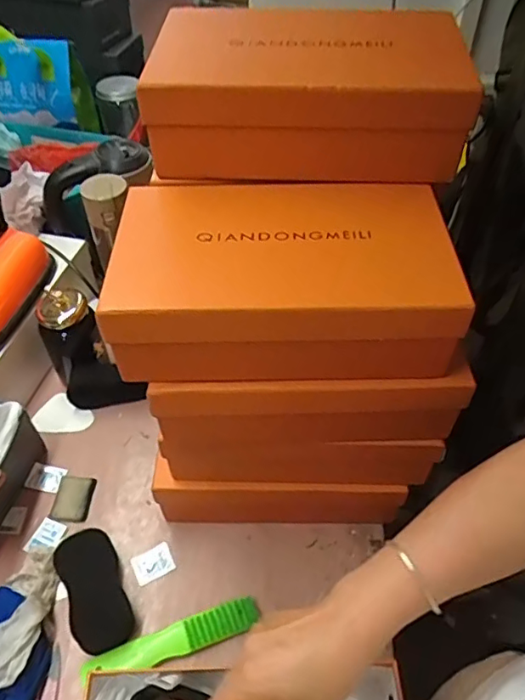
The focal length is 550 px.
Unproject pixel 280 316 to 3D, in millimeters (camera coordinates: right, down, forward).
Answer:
(14, -26, 417)

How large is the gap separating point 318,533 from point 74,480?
32.0 centimetres

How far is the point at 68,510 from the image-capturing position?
69.0cm

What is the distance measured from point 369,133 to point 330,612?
38.8 centimetres

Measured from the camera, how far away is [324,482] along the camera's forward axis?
2.002 feet

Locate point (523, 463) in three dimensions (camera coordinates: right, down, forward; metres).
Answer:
(0.180, 0.078, 0.378)

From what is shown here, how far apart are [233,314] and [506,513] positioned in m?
0.239

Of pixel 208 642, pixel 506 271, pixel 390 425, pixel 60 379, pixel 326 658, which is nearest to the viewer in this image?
pixel 326 658

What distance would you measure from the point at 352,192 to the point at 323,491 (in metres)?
0.327

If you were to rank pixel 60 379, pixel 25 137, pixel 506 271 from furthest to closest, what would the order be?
1. pixel 25 137
2. pixel 506 271
3. pixel 60 379

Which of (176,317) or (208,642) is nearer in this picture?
(176,317)

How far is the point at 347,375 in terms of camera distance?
47.6cm

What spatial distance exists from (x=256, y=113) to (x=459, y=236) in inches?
20.53

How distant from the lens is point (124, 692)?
1.680 ft

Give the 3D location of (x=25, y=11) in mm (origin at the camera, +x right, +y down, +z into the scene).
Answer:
(-478, -684, 1109)

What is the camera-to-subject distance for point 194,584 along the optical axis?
63.9 cm

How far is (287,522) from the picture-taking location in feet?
2.215

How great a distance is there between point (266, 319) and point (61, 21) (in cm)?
101.2

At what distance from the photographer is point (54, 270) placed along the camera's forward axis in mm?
820

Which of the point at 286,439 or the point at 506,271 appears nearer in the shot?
the point at 286,439

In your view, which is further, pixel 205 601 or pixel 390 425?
pixel 205 601

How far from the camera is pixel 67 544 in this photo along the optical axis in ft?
2.029

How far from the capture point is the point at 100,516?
27.68 inches
